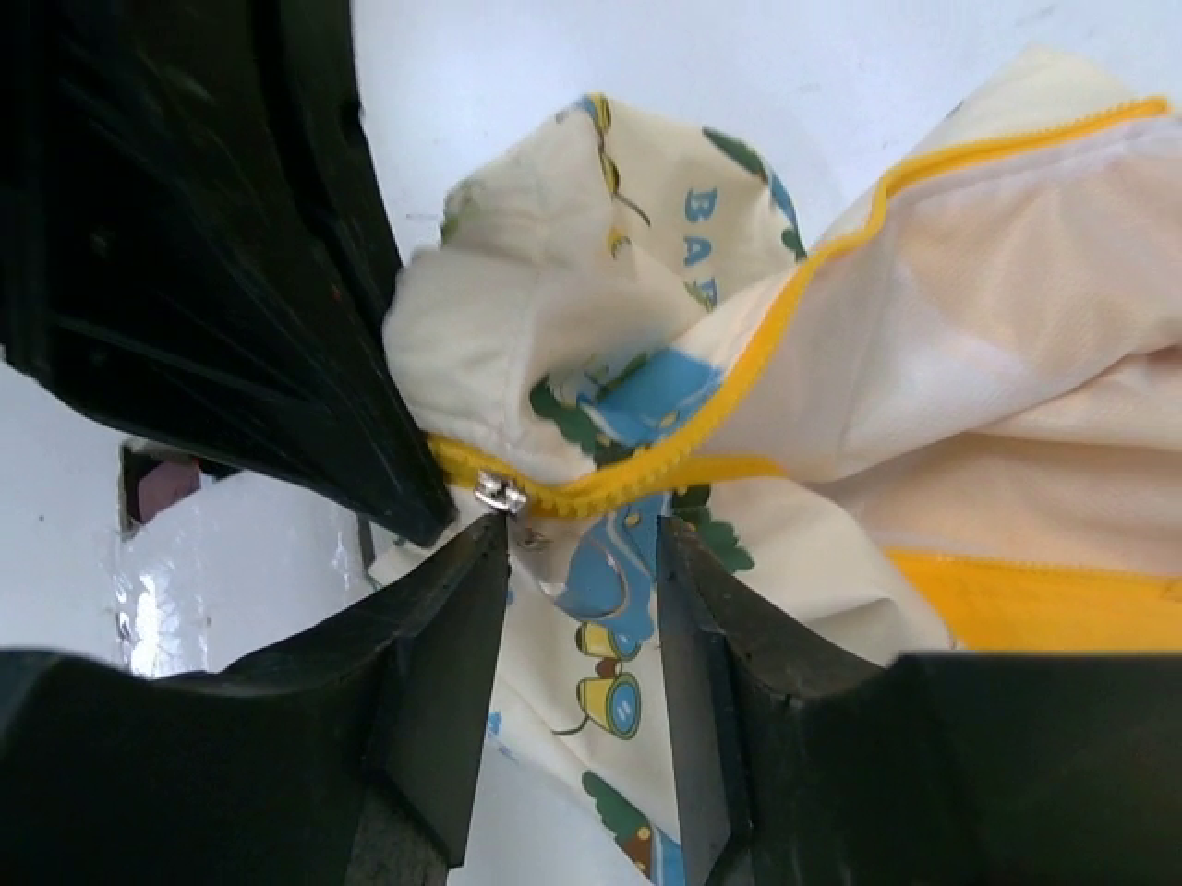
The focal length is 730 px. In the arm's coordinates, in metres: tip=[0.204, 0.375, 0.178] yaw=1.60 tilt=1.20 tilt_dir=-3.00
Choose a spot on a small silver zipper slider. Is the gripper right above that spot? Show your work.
Small silver zipper slider: at (495, 491)
Spot straight below the gripper: (579, 530)
Offset right in the picture ≈ -0.012 m
Offset up in the picture ≈ 0.005 m
Picture right, in the arm's axes = (cos(yaw), sin(yaw)) = (cos(1.60), sin(1.60)) = (-0.029, 1.000)
Picture up, in the arm's axes = (-sin(yaw), cos(yaw)) = (-1.000, -0.029)
Move = offset right · picture right + offset up · picture up = -0.012 · (-0.029, 1.000) + 0.005 · (-1.000, -0.029) = (-0.005, -0.012) m
New position = tip + move = (0.204, 0.375) + (-0.005, -0.012) = (0.199, 0.363) m
Length of the move = √((-0.005)² + (-0.012)²) = 0.013 m
Lined up (within 0.02 m)? 0.013 < 0.02, so yes
